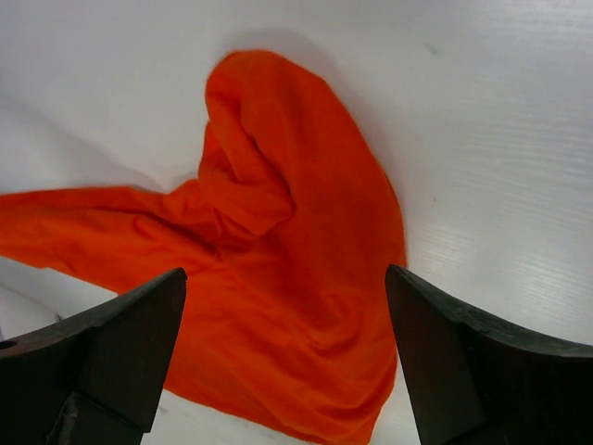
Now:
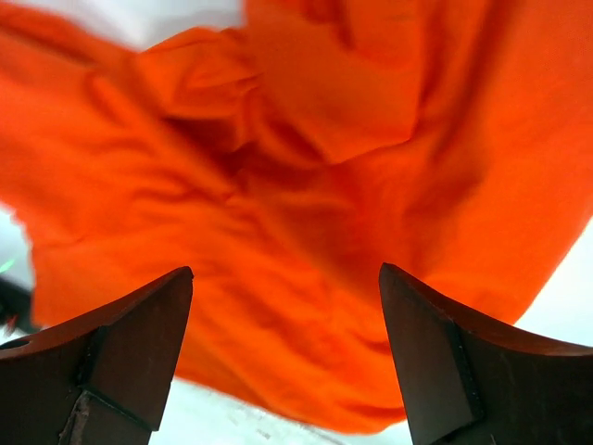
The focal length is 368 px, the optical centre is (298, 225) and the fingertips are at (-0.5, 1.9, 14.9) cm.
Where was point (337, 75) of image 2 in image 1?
[237, 192]
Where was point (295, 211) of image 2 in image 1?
[247, 267]
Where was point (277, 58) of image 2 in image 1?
[214, 189]
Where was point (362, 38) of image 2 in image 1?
[240, 175]
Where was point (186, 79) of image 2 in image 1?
[187, 204]
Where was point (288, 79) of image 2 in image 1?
[222, 197]
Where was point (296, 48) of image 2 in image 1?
[219, 184]
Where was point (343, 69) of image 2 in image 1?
[238, 189]
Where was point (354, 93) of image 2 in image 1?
[248, 199]
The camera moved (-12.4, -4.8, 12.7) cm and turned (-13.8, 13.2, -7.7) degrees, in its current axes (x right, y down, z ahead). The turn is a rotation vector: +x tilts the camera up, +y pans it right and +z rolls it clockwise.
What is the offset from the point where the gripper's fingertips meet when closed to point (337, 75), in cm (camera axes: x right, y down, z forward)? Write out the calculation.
In image 1: (237, 192)
Lens distortion: small
Corrected for the turn = (237, 192) rotated by (13.8, -13.2, 7.7) degrees = (150, 78)
Parallax in x = 150 - 337 = -187 px
Pixels from centre = 150 - 298 = -148 px
Depth = (focal length * move right - pixels from centre * move ahead) / parallax = (368 * (-12.4) - (-148) * 12.7) / (-187) = (-4563.2 - (-1879.6)) / (-187) = -2683.6 / (-187) = 14.4 cm
Right of the camera = (x - centre x) * depth / focal length = (337 - 298) * 14.4 / 368 = 1.5 cm
Down from the camera = (y - centre y) * depth / focal length = (75 - 225) * 14.4 / 368 = -5.9 cm
From the fingertips = (right, down, depth) - fingertips = (1.5, -5.9, 14.4) - (-0.5, 1.9, 14.9) = (2.0, -7.8, -0.5) cm
Would closing now pinch that exact spot? no
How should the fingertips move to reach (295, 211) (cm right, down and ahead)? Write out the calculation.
In image 1: (247, 267)
Lens distortion: small
Corrected for the turn = (247, 267) rotated by (13.8, -13.2, 7.7) degrees = (156, 164)
Parallax in x = 156 - 295 = -139 px
Pixels from centre = 156 - 298 = -142 px
Depth = (focal length * move right - pixels from centre * move ahead) / parallax = (368 * (-12.4) - (-142) * 12.7) / (-139) = (-4563.2 - (-1803.4)) / (-139) = -2759.8 / (-139) = 19.9 cm
Right of the camera = (x - centre x) * depth / focal length = (295 - 298) * 19.9 / 368 = -0.2 cm
Down from the camera = (y - centre y) * depth / focal length = (211 - 225) * 19.9 / 368 = -0.8 cm
From the fingertips = (right, down, depth) - fingertips = (-0.2, -0.8, 19.9) - (-0.5, 1.9, 14.9) = (0.3, -2.7, 5.0) cm
Would closing now pinch that exact spot? no
